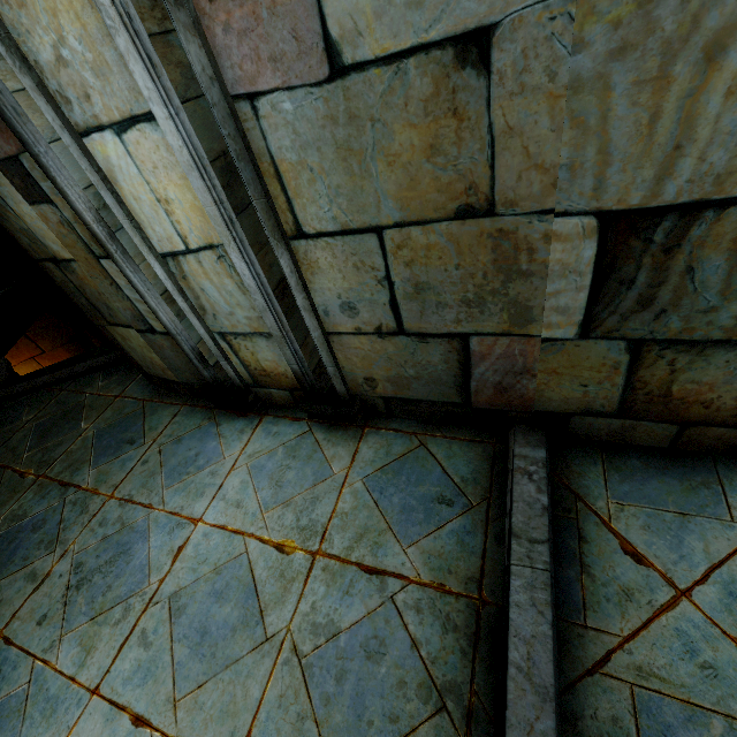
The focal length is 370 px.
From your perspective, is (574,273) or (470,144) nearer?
(470,144)

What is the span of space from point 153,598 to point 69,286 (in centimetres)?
245

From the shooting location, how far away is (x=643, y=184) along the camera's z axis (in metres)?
1.30

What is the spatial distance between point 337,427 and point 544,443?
1449 mm

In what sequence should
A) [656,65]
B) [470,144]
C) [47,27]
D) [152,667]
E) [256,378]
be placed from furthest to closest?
[256,378] > [152,667] > [47,27] > [470,144] > [656,65]

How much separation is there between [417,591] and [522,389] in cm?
126

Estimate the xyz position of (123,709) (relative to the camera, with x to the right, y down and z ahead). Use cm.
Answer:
(-125, 174, 188)

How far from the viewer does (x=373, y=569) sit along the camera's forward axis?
2.07 meters

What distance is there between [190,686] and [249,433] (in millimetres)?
1597

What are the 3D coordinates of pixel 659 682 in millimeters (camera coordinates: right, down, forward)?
(1189, 1283, 1507)

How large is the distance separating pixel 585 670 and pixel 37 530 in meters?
3.72

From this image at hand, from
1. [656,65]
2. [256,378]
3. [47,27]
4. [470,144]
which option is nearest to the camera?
[656,65]

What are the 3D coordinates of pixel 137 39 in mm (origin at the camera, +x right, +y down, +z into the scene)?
(-901, -1283, 1438)

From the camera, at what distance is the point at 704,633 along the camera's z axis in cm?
158

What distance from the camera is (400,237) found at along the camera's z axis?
1.73 meters

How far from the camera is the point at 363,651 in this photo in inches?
71.5

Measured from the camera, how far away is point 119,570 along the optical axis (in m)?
2.44

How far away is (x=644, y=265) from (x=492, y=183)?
2.30 feet

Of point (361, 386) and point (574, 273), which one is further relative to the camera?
point (361, 386)

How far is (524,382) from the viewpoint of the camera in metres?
2.14

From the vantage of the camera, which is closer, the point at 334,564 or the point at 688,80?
the point at 688,80

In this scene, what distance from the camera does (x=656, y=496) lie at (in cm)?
199

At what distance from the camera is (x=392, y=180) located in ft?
5.09
